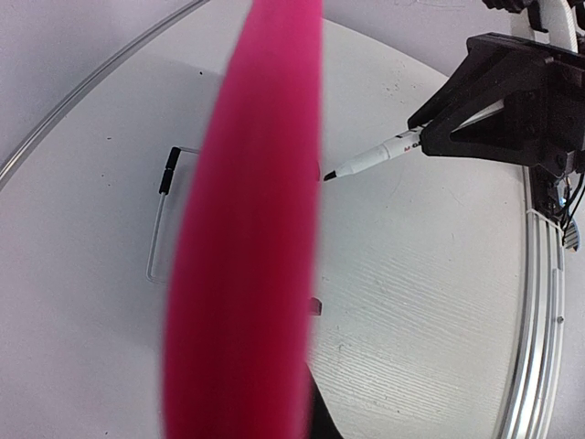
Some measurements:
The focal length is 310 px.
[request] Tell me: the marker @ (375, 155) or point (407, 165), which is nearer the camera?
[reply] The marker @ (375, 155).
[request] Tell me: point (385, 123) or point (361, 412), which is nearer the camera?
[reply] Point (361, 412).
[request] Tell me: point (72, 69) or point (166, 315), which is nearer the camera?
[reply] Point (166, 315).
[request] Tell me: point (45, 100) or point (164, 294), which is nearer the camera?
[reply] Point (164, 294).
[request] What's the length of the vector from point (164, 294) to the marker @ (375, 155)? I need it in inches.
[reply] 9.3 in.
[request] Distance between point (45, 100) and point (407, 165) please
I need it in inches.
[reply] 21.6 in.
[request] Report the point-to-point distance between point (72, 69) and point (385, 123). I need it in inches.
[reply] 19.8 in.
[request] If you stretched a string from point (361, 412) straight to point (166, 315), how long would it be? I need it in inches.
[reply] 8.4 in.
